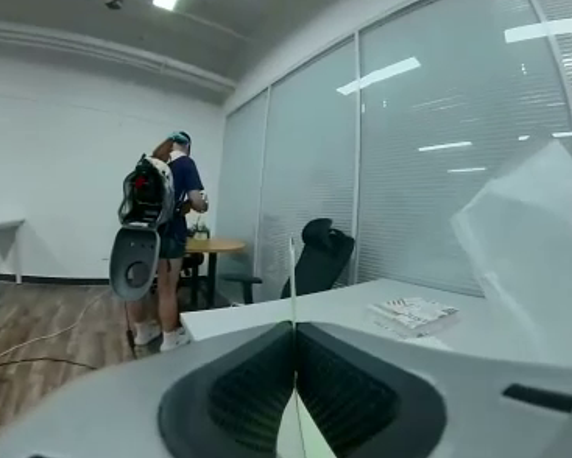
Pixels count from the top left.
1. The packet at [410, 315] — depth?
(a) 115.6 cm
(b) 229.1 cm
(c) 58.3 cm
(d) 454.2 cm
c
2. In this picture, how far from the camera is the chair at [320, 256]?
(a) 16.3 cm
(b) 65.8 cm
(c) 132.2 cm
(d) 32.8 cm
c
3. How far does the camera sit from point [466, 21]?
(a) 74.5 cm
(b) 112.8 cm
a
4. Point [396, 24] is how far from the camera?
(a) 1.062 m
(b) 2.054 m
a
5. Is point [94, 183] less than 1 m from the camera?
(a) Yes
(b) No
b
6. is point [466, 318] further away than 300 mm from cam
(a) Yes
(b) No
a
